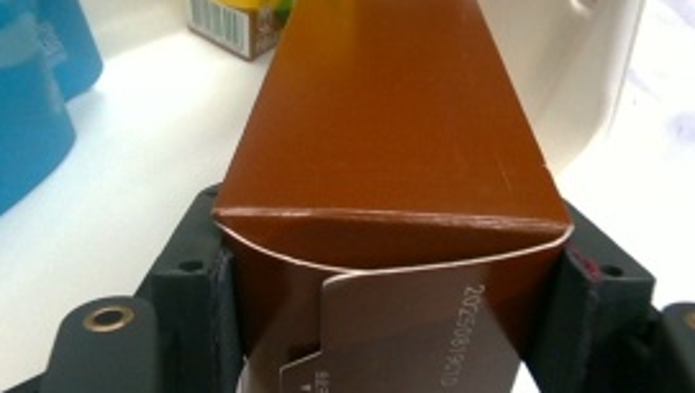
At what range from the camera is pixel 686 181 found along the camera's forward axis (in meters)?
0.224

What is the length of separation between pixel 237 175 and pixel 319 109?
0.023m

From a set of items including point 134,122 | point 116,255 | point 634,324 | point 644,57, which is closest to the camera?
point 634,324

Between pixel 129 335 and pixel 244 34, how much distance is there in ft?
0.620

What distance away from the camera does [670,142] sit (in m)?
0.240

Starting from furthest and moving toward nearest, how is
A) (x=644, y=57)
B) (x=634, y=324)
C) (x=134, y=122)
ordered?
(x=644, y=57) → (x=134, y=122) → (x=634, y=324)

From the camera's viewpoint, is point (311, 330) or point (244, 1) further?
point (244, 1)

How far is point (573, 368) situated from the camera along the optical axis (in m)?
0.077

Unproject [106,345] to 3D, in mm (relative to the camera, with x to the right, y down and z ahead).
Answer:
(-28, 17, 63)

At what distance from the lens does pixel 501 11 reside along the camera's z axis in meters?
0.223

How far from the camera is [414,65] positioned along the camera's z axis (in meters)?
0.120

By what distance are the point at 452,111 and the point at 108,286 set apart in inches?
4.49

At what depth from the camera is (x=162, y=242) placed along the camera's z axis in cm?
17.2

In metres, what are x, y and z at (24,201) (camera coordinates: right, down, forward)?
(-0.105, 0.002, 0.175)

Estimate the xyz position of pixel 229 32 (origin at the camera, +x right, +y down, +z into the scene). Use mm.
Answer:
(-51, -71, 238)

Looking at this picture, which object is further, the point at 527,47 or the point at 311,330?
the point at 527,47

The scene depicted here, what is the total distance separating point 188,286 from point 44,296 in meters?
0.107

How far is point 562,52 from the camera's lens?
0.641ft

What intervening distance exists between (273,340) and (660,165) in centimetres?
20.1

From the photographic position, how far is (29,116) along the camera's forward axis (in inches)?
6.48

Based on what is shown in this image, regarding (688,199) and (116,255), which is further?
(688,199)

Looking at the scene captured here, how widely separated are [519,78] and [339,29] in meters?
0.110

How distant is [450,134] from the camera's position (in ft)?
0.306
